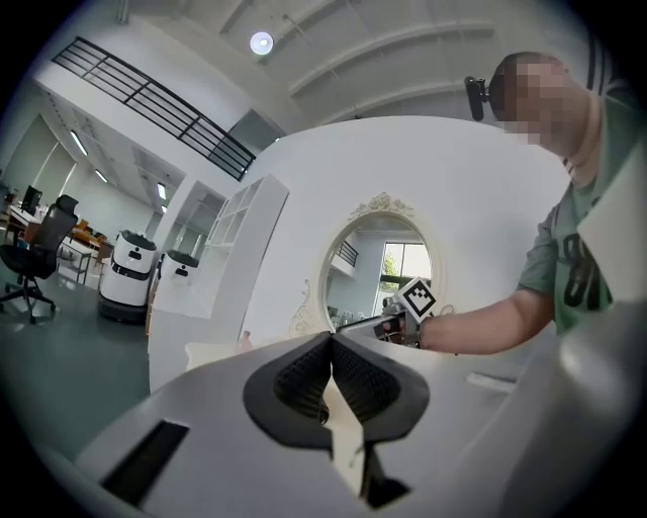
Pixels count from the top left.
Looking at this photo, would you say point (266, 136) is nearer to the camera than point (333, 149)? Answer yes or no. no
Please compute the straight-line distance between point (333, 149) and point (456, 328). 1.471 meters
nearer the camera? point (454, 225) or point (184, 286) point (454, 225)
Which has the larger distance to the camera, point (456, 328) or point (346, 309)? point (346, 309)
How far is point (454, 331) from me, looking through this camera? 0.223 meters
